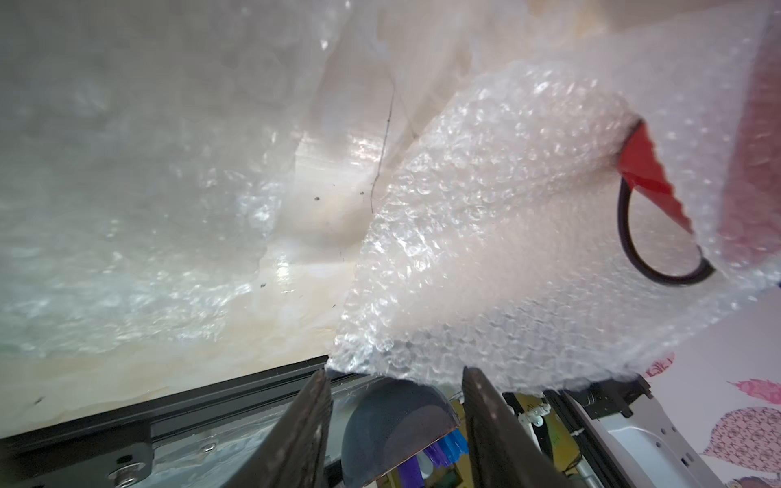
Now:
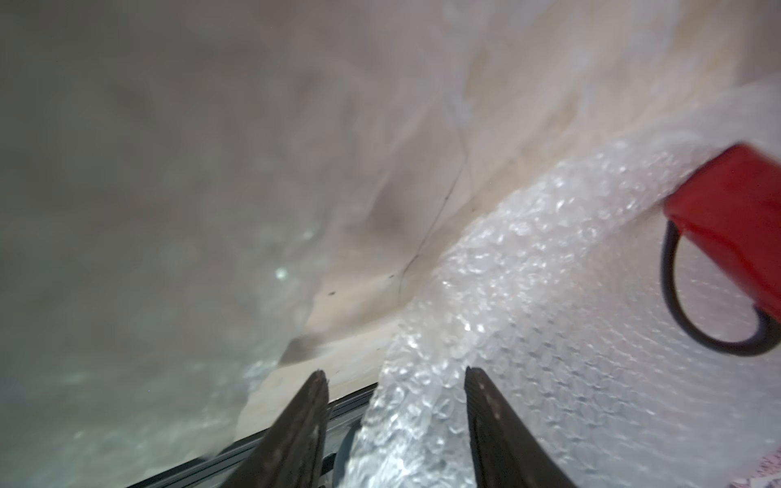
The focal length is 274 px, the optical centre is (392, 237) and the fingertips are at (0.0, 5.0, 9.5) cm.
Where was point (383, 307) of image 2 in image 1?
[362, 228]
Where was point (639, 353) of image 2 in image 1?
[596, 289]
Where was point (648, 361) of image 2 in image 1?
[603, 294]
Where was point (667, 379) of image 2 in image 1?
[618, 306]
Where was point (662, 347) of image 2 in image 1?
[620, 285]
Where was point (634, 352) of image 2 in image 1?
[591, 288]
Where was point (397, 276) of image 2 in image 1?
[366, 193]
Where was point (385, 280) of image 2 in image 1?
[357, 196]
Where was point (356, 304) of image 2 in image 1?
[337, 217]
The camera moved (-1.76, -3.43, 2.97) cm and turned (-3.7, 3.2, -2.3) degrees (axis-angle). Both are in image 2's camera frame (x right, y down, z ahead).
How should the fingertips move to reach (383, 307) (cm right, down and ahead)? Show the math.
Match in image 1: (362, 228)
Lens distortion: small
With the camera's turn undone = (362, 228) rotated by (3.7, -3.2, 2.3) degrees = (347, 209)
Shift in y = 209 − 307 = -98 px
Pixels from centre = 209 − 237 = -28 px
Depth = (focal length × move down − pixels from centre × move ahead) ÷ shift = (274 × (-3.43) − (-28) × 2.97) ÷ (-98) = (-939.82 − (-83.16)) ÷ (-98) = -856.66 ÷ (-98) = 8.7 cm
Right of the camera = (x − centre x) × depth ÷ focal length = (383 − 392) × 8.7 ÷ 274 = -0.3 cm
Down from the camera = (y − centre y) × depth ÷ focal length = (307 − 237) × 8.7 ÷ 274 = 2.2 cm
Offset = (right, down, depth) − fingertips = (-0.3, 2.2, 8.7) − (0.0, 5.0, 9.5) = (-0.3, -2.8, -0.8) cm
Would closing now pinch that exact spot? no
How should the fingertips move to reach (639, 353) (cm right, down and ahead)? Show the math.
Match in image 1: (596, 289)
Lens distortion: small
With the camera's turn undone = (596, 289) rotated by (3.7, -3.2, 2.3) degrees = (569, 277)
Shift in y = 277 − 353 = -76 px
Pixels from centre = 277 − 237 = 40 px
Depth = (focal length × move down − pixels from centre × move ahead) ÷ shift = (274 × (-3.43) − 40 × 2.97) ÷ (-76) = (-939.82 − 118.8) ÷ (-76) = -1058.62 ÷ (-76) = 13.9 cm
Right of the camera ≈ 12.6 cm
Down from the camera ≈ 5.6 cm
Offset = (right, down, depth) − fingertips = (12.6, 5.6, 13.9) − (0.0, 5.0, 9.5) = (12.6, 0.6, 4.4) cm
Would closing now pinch that exact spot? no
